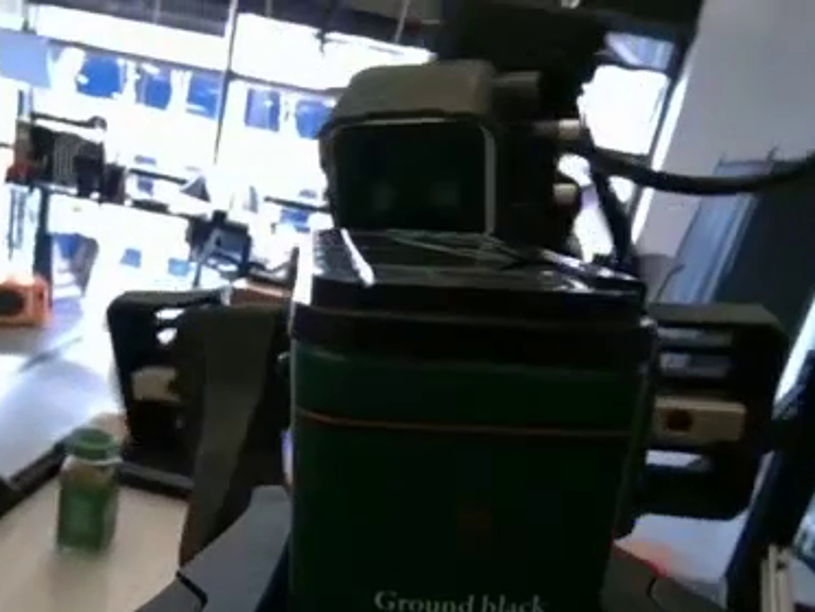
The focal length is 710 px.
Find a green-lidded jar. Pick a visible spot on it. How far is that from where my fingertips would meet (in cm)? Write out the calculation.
Where the fingertips would meet: at (388, 524), depth ≈ 11.0 cm
Green-lidded jar: at (86, 525), depth ≈ 62.0 cm
Ahead = object depth - fingertip depth = 62.0 - 11.0 = 51.0 cm
Right of the fingertips ≈ -21.8 cm
Down from the fingertips ≈ 9.1 cm
Distance = √(ahead² + right² + down²) = √(51.0² + (-21.8)² + 9.1²) = 56.2 cm
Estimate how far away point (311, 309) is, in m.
0.07
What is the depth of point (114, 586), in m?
0.60
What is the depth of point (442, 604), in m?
0.07
